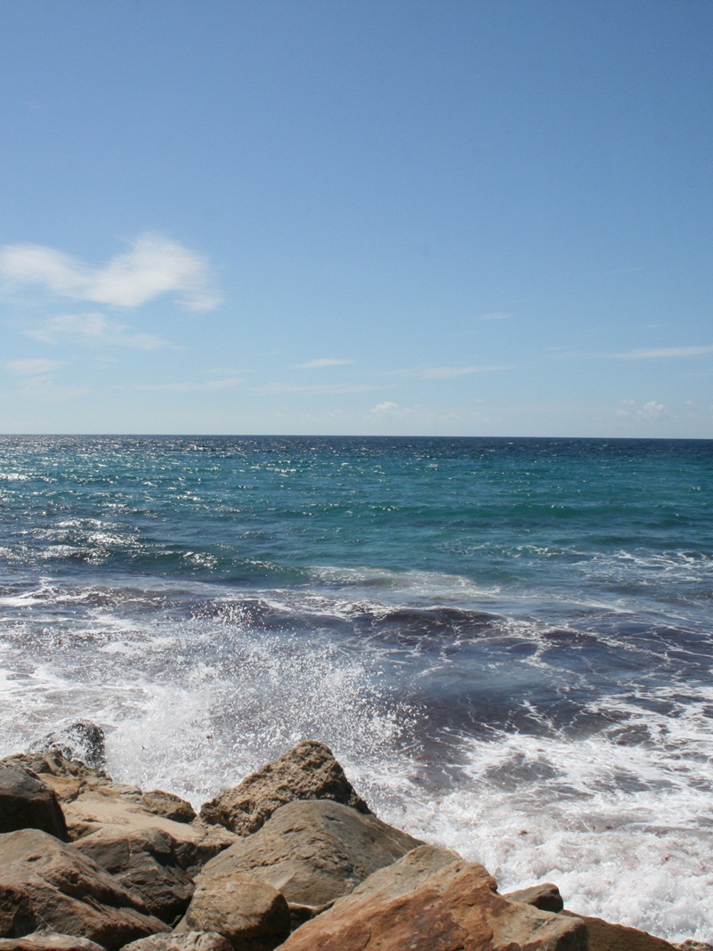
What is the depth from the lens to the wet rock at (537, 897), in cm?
469.9
